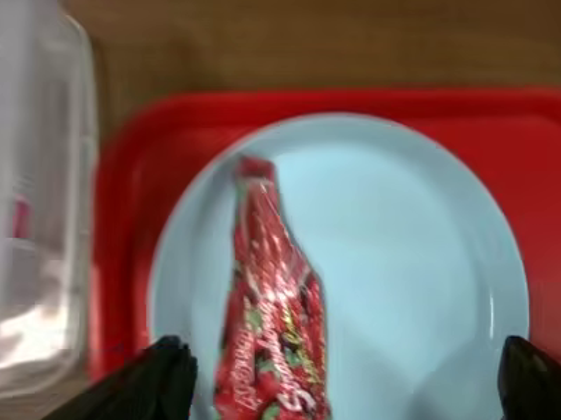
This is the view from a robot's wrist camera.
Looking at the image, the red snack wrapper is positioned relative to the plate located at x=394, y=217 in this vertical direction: down.
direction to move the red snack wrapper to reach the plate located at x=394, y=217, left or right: right
